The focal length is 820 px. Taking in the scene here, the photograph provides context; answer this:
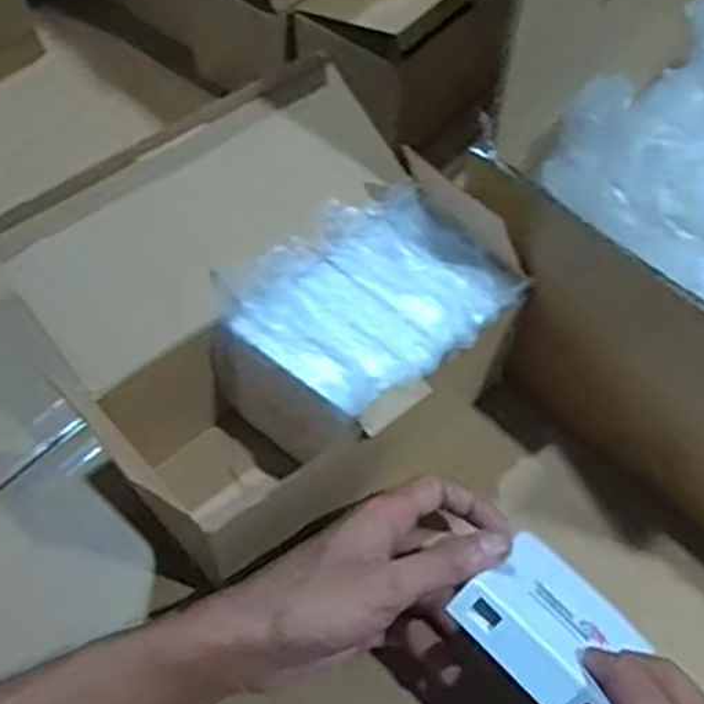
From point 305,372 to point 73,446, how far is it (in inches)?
6.37

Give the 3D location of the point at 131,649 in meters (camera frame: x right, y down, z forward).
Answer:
(-0.093, 0.126, 0.348)

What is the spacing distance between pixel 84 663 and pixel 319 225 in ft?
0.792

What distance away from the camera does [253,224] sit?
42.6cm

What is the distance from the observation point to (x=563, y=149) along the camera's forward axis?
438 millimetres

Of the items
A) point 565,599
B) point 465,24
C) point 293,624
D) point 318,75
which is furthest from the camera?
point 465,24

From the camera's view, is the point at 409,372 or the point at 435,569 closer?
the point at 435,569

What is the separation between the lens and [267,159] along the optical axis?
0.434 meters

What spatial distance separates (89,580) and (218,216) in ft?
0.692

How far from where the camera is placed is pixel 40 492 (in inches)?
18.27

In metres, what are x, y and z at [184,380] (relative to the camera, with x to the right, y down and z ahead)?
(-0.095, 0.016, 0.467)

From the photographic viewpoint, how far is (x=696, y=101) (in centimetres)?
47.7

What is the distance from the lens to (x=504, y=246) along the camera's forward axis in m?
0.414

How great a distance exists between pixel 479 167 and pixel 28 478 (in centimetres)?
30.3

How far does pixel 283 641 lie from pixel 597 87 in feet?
1.014

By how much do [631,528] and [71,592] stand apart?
315 mm

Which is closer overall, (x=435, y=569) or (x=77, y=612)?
(x=435, y=569)

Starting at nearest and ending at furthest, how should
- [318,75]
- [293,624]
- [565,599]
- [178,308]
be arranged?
[293,624], [565,599], [178,308], [318,75]

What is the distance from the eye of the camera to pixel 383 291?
0.427 meters

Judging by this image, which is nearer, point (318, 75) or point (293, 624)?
point (293, 624)

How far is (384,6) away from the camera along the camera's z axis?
0.539 metres

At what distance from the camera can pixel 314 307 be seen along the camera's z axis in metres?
0.417

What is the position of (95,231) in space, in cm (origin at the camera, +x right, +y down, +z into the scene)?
(-12.5, -5.9, 40.1)
